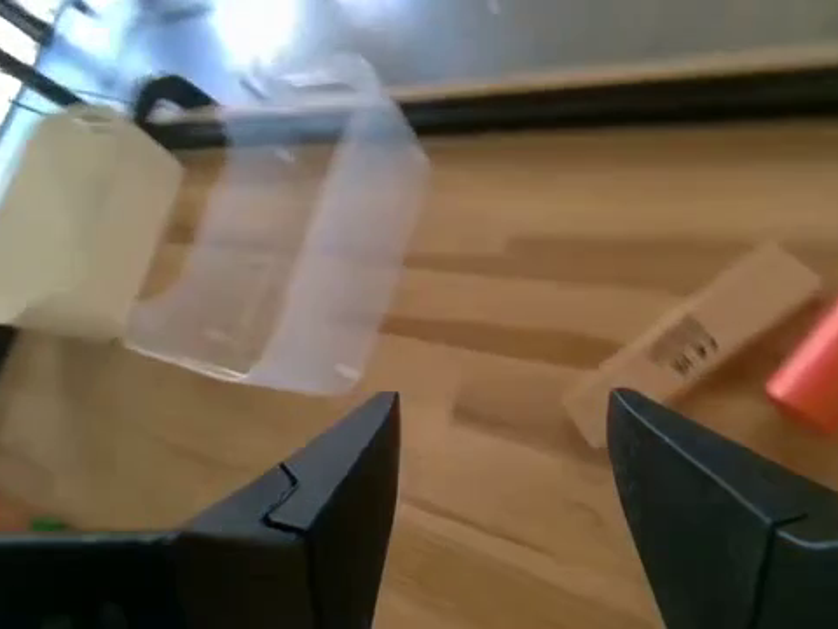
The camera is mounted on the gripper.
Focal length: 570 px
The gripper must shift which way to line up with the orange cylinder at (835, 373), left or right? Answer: right
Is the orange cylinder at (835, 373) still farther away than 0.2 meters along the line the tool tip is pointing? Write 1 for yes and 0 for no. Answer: 0
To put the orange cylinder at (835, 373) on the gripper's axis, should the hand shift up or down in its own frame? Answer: down
